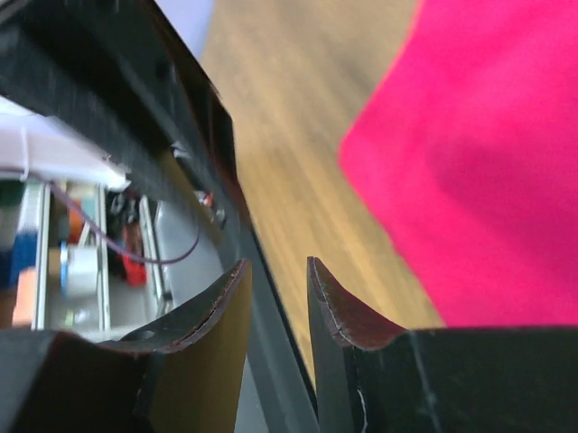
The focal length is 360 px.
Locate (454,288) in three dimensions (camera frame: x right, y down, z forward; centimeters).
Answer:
(10.0, 4.2, 21.7)

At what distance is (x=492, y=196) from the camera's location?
0.20 m

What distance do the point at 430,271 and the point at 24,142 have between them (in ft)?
1.56

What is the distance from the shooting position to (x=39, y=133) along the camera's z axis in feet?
1.43

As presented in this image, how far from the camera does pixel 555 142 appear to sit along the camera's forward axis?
16.7 cm

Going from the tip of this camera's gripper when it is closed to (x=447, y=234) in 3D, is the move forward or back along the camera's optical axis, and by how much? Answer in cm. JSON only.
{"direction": "forward", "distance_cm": 7.1}

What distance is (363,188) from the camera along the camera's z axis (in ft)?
0.94

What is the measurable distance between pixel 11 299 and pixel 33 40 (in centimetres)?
234.4

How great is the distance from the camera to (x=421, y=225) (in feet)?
0.78

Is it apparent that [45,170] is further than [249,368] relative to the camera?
No

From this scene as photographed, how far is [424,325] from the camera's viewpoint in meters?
0.24

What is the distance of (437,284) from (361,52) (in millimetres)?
190

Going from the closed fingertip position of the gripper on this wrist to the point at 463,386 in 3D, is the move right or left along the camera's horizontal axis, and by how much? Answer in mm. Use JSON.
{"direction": "right", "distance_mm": 20}

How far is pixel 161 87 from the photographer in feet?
0.53

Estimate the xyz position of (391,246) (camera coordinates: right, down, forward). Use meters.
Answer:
(0.075, 0.021, 0.267)

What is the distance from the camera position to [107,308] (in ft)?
6.59

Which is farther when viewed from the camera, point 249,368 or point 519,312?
point 249,368

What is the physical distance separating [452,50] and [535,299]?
0.15 metres

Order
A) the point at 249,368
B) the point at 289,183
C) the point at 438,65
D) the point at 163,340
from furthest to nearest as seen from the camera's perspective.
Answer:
the point at 249,368 → the point at 289,183 → the point at 438,65 → the point at 163,340

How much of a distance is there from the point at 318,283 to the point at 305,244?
258mm

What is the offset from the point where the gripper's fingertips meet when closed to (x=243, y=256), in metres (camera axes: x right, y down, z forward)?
(-0.063, 0.035, 0.369)

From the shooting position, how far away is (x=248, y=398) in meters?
0.52

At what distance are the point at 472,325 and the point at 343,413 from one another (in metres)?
0.18

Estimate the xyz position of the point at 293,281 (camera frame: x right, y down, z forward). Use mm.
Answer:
(3, 69, 394)

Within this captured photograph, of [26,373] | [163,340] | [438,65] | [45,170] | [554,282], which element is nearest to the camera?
[26,373]

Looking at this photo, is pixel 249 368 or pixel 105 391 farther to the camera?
pixel 249 368

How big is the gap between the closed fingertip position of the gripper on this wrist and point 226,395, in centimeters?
6.5
